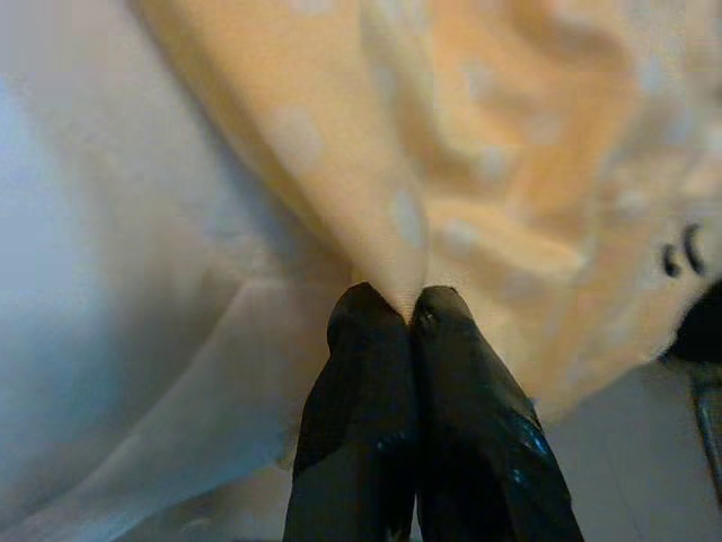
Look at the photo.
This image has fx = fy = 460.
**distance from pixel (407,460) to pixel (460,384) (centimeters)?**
1.2 centimeters

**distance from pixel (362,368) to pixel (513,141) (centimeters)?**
8.8 centimeters

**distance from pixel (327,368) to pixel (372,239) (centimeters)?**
2.3 centimeters

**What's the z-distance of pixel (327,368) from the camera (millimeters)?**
70 millimeters

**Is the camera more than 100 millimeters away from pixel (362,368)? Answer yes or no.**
no

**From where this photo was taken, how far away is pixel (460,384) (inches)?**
2.5 inches

